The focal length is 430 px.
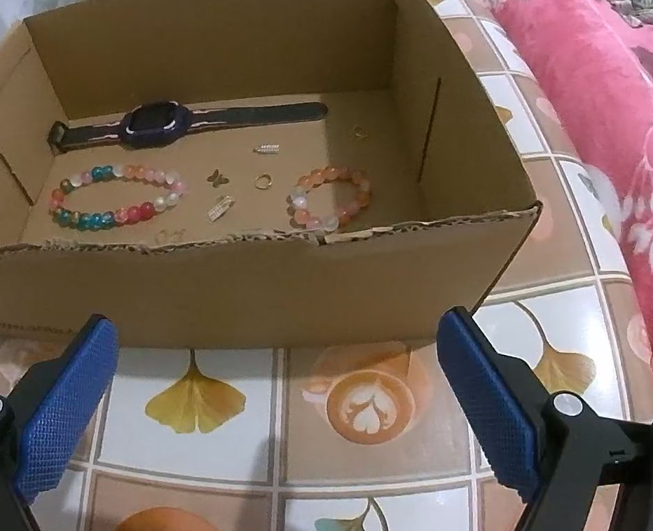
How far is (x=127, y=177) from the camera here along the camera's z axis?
0.279 metres

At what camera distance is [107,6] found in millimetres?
241

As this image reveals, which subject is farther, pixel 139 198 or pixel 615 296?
pixel 139 198

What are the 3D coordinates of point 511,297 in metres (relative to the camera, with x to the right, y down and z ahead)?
(0.107, 0.021, 0.234)

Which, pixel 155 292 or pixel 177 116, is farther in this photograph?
pixel 177 116

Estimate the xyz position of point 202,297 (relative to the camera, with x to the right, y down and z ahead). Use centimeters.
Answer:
(-4.8, 1.3, 16.4)

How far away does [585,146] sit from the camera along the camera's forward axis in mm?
314

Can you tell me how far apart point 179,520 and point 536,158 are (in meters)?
0.311

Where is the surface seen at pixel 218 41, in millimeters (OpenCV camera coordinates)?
(-78, -164, 281)

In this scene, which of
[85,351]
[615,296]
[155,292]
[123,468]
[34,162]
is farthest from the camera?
[34,162]

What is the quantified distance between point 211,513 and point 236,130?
0.256 m

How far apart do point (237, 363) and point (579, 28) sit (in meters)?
0.444

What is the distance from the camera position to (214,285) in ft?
0.508

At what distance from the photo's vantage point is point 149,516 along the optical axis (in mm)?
175

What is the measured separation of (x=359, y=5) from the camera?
0.265 metres

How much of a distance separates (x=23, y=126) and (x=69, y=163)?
0.167ft

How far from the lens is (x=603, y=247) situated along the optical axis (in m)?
0.240

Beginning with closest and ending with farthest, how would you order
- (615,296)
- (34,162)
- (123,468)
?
(123,468)
(615,296)
(34,162)

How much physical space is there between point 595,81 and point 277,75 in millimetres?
292

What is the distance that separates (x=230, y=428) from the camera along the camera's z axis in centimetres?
20.3

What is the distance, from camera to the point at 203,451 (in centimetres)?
19.6

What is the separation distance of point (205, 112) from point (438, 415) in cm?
26.5
